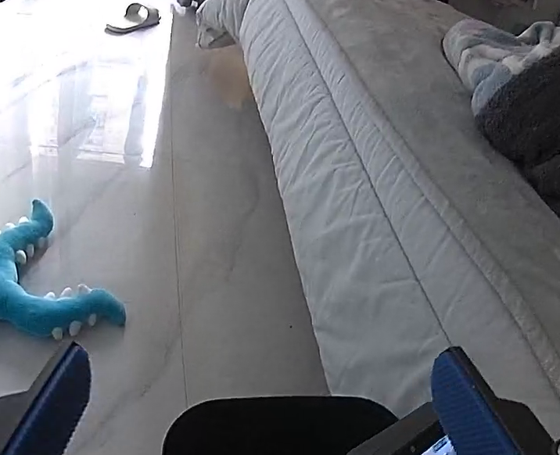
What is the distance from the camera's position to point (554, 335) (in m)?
0.319

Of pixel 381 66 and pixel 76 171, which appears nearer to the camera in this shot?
pixel 381 66

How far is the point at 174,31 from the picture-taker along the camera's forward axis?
61.16 inches

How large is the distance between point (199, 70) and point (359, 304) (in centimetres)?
110.1

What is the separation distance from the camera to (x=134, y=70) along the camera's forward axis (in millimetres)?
1284

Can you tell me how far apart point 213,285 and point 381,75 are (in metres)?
0.449

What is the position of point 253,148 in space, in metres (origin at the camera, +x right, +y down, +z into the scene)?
(-0.066, -0.194, 1.169)

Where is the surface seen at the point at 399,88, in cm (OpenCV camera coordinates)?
(15.0, -17.3, 57.4)

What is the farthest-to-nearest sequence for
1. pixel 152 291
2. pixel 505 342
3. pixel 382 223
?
1. pixel 152 291
2. pixel 382 223
3. pixel 505 342

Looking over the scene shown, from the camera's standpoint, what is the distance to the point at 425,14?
3.113ft

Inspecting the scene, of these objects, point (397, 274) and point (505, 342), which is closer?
point (505, 342)

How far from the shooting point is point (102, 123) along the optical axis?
3.472ft

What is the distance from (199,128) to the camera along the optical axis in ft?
3.813

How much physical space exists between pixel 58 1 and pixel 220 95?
0.835 meters

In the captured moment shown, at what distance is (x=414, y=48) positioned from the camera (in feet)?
2.233

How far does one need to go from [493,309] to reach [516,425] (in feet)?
0.977

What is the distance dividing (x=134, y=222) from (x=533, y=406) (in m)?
0.746

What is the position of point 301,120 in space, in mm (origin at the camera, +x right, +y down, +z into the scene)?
(33, -159, 706)

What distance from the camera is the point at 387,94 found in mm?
570

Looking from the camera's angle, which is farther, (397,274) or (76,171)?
(76,171)

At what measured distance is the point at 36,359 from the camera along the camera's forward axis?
2.012 ft

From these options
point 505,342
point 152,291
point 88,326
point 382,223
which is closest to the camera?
point 505,342

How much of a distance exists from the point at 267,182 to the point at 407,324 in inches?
27.91
